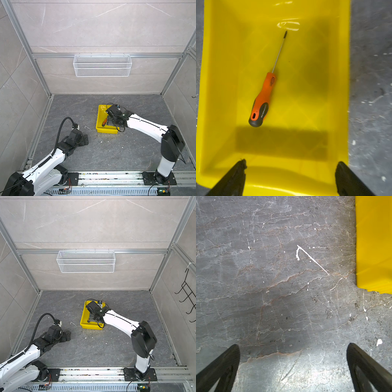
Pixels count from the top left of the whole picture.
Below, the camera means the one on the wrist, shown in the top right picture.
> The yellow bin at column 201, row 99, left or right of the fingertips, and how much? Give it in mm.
Left: 111 mm.
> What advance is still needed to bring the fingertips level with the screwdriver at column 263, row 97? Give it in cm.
11.5 cm.
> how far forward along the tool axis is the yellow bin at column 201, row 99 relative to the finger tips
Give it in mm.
76 mm.
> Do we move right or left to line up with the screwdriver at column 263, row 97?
Left.
